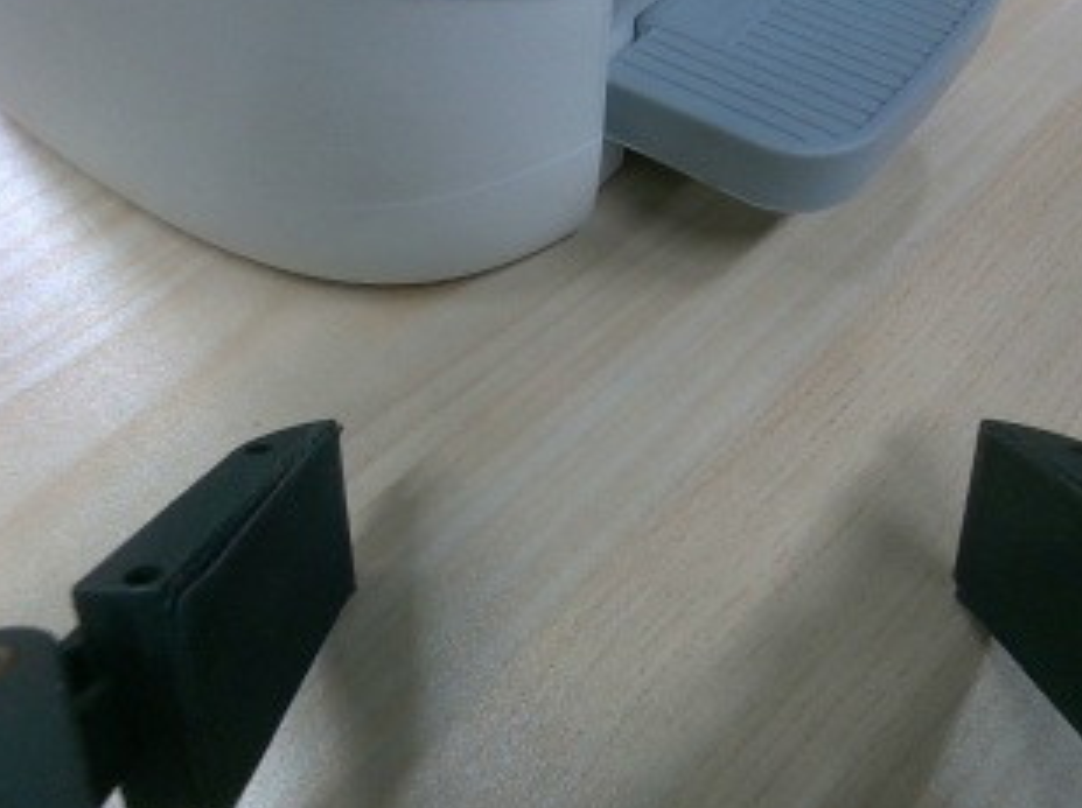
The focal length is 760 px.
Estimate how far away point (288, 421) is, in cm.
11.8
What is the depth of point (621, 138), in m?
0.119
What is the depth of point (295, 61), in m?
0.093
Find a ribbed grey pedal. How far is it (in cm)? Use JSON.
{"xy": [775, 82], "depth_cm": 11.1}
